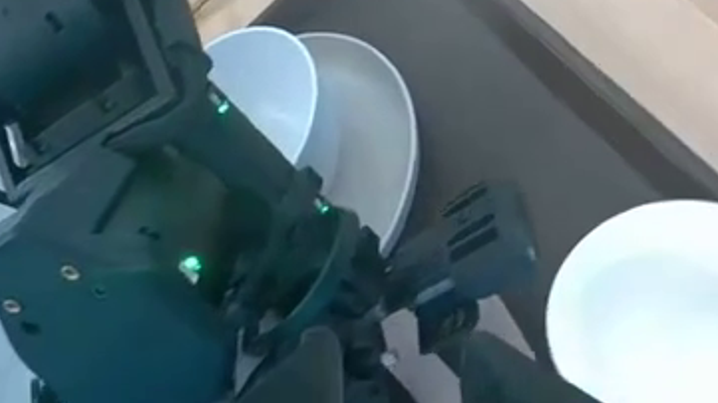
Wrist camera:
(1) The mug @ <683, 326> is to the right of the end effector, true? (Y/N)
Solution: Y
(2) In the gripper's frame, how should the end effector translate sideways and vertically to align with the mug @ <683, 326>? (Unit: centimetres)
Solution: 13.4 cm to the right; 6.6 cm down
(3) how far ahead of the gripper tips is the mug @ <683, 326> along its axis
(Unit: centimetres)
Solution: 15.3 cm
